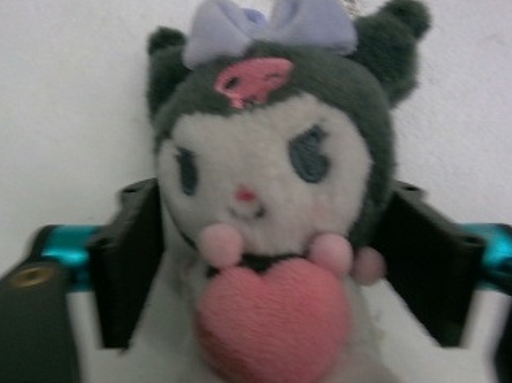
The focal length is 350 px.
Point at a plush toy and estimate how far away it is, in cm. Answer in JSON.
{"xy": [275, 89], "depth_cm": 7.8}
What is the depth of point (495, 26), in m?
0.139
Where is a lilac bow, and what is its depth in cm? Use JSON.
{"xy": [310, 23], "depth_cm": 9.1}
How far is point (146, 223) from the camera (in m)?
0.084
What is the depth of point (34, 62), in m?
0.146
